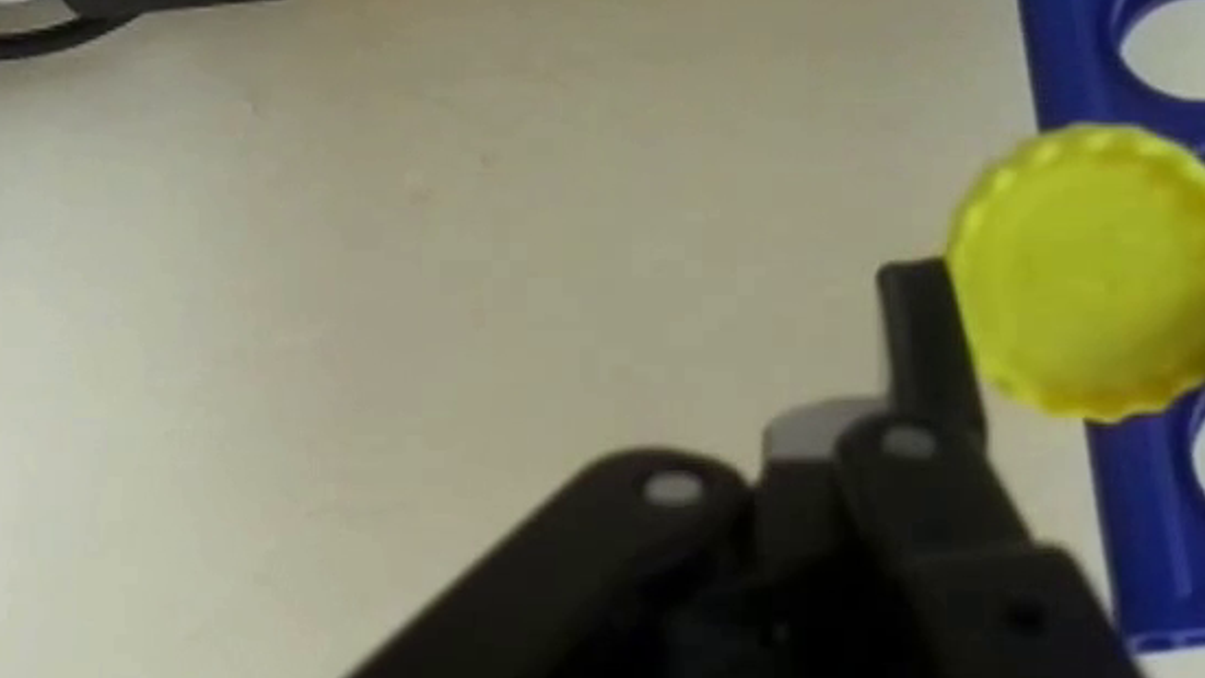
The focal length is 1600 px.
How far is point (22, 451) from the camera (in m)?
0.436
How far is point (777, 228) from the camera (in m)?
0.450
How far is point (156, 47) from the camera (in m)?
0.483
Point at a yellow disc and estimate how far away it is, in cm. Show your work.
Position in the image: (1103, 261)
Opposite edges: (1060, 132), (1144, 411)
Apparent size = √((1144 - 1060)² + (411 - 132)²) = 291 px
Physical size ≈ 2.9 cm
Depth = focal length · physical size / apparent size = 1600 · 2.9 / 291 = 15.9 cm
